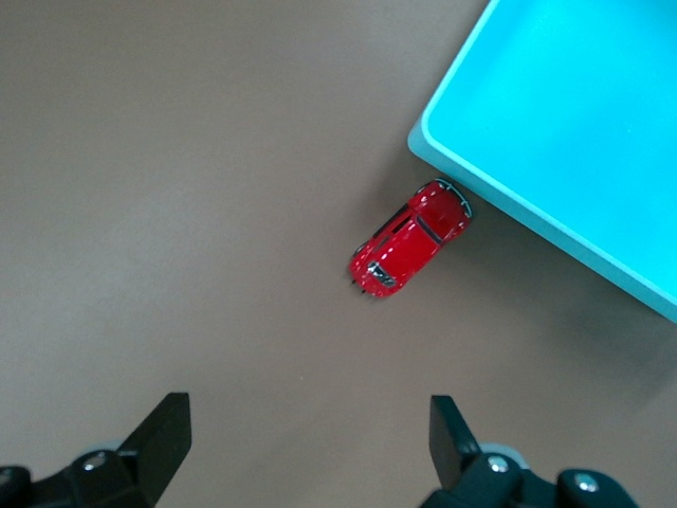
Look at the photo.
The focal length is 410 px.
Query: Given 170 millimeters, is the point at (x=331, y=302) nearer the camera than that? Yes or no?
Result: no
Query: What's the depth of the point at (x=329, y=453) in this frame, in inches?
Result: 14.7
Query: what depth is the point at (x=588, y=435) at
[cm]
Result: 38.3
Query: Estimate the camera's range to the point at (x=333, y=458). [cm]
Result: 37.4
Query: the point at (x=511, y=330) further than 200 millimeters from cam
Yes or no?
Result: yes
